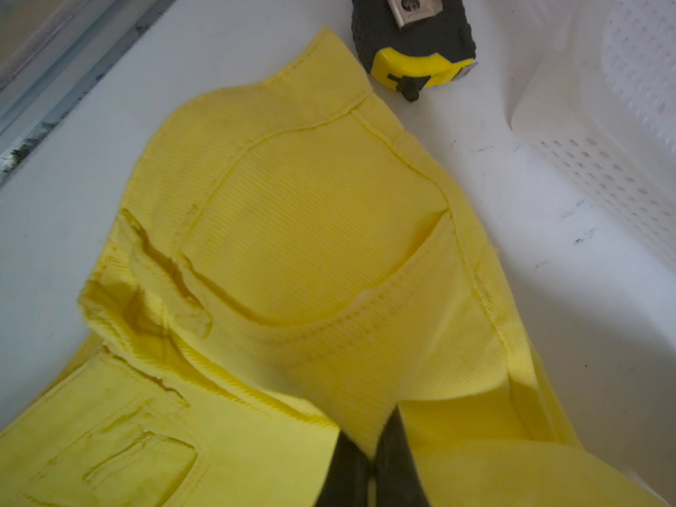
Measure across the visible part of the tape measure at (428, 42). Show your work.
True span ≈ 7.3 cm
Endpoints: (355, 44), (474, 41)
Span in pixels = sqrt((474 - 355)^2 + (44 - 41)^2) = 119 px
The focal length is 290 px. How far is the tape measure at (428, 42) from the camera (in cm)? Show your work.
Distance = focal length * true span / span in pixels = 290 * 7.3 / 119 = 17.8 cm
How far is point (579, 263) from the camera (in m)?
0.240
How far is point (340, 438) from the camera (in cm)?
7.5
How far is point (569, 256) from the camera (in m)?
0.238
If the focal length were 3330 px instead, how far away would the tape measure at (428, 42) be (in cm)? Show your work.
Distance = focal length * true span / span in pixels = 3330 * 7.3 / 119 = 204.3 cm
